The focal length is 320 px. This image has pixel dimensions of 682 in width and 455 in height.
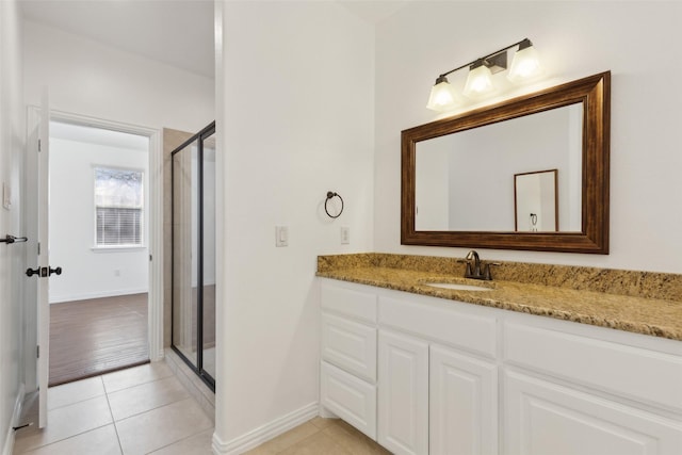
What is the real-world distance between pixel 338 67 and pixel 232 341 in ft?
5.84

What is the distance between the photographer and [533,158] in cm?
160

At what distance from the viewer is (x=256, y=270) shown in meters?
1.72

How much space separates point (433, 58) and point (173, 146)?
2324 millimetres

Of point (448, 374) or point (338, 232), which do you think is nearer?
point (448, 374)

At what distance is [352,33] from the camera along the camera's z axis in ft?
7.20

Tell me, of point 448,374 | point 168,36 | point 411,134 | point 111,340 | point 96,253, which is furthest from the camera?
point 96,253

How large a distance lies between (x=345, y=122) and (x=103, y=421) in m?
2.37

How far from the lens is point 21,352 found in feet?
7.02

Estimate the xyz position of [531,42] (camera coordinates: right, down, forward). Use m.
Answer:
(0.93, -0.90, 1.56)

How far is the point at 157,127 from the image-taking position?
2.85m

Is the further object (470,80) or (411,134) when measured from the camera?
(411,134)

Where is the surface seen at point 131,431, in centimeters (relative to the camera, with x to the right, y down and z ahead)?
(-119, 116, 182)

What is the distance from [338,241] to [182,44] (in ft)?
7.08

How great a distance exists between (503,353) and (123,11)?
3.14 metres

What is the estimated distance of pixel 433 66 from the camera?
198 cm

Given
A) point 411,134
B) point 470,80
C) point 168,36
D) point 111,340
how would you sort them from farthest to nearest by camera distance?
point 111,340 > point 168,36 > point 411,134 > point 470,80

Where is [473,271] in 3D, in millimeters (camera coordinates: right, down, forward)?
(721, 237, 1738)

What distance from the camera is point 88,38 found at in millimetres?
2574

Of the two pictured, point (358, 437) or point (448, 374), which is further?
point (358, 437)

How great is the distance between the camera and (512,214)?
5.50 ft

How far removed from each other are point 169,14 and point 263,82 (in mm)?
1265

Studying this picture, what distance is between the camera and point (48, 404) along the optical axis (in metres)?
2.10
